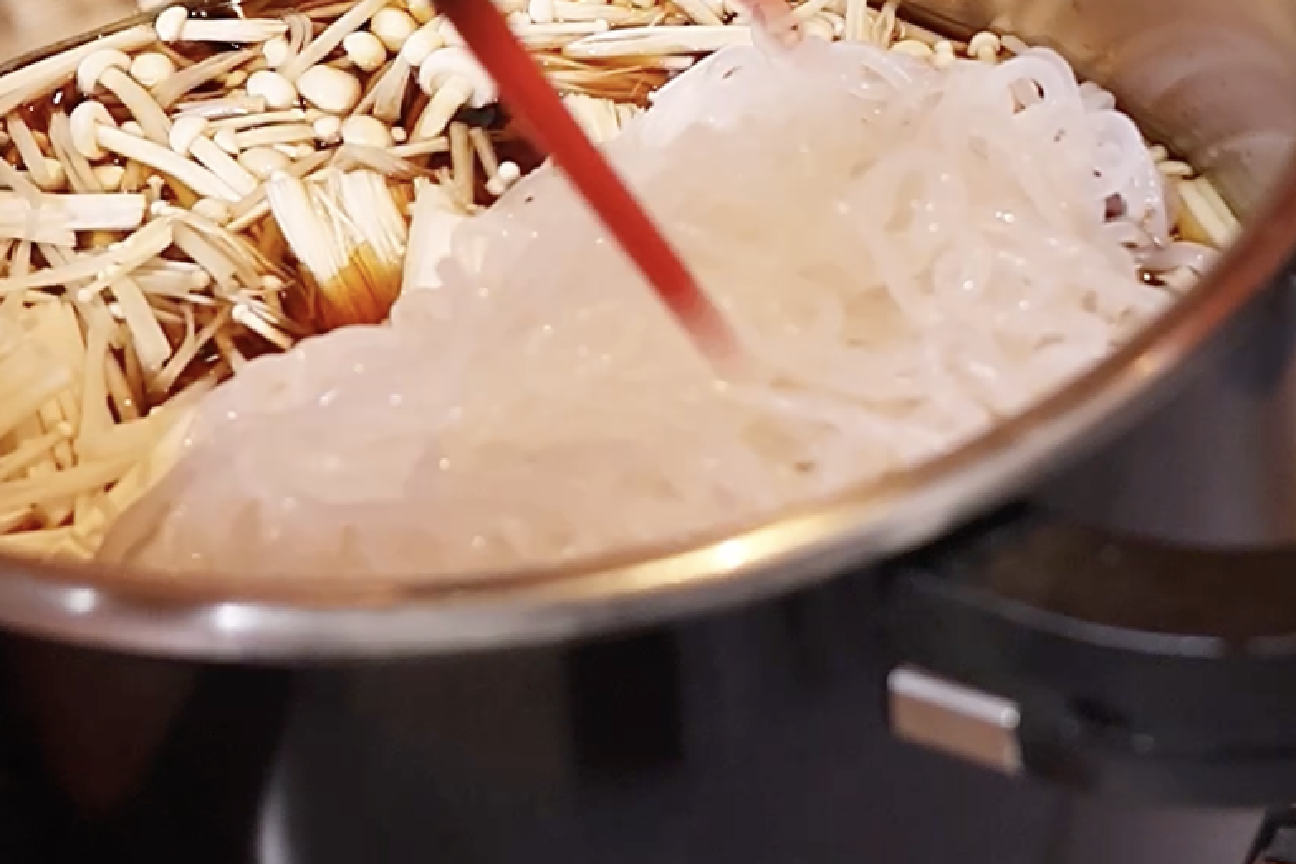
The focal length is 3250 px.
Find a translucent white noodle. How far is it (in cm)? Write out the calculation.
Location: (593, 379)
Opposite edges: (113, 553), (1147, 156)
Span in the image = sqrt((1147 - 113)^2 + (553 - 156)^2) = 1108 px
Real span ≈ 14.0 cm
Distance from the camera = focal length * real span / span in the image = 3250 * 14.0 / 1108 = 41.1 cm
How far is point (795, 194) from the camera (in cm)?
43.0
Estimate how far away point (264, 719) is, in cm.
31.7
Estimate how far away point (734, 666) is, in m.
0.314
